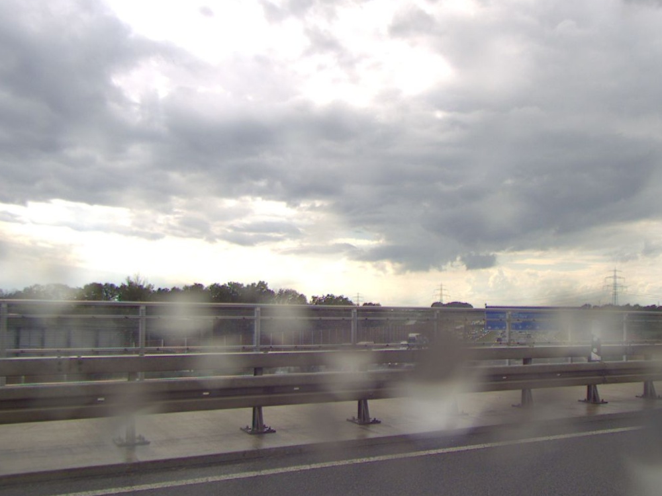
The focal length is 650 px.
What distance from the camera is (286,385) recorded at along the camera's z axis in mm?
6867

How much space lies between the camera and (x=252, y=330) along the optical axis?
10.4 meters

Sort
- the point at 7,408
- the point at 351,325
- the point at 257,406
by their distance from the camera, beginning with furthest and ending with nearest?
the point at 351,325, the point at 257,406, the point at 7,408

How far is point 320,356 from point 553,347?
3754 millimetres

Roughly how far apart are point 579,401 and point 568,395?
0.50 metres

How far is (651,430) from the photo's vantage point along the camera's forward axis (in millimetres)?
7278

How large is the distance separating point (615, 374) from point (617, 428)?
206 centimetres

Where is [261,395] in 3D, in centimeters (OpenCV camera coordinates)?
(-71, 146, 666)

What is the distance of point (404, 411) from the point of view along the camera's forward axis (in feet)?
25.9

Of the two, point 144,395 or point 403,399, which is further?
point 403,399

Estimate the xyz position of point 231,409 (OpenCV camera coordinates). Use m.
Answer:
(-1.23, 1.91, 7.94)

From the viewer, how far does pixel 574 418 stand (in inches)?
316

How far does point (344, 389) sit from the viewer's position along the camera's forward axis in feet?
23.5

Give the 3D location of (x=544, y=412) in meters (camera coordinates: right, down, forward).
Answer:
(2.70, 2.00, 8.04)

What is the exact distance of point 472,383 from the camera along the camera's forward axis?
8029mm

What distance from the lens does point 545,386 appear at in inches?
410

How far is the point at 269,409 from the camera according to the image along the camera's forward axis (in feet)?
26.0

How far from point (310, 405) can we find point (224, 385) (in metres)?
1.74

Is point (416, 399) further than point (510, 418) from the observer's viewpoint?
Yes

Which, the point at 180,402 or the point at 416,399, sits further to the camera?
the point at 416,399

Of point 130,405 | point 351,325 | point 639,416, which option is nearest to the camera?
point 130,405

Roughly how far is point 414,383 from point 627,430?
258 centimetres

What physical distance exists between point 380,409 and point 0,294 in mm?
5203
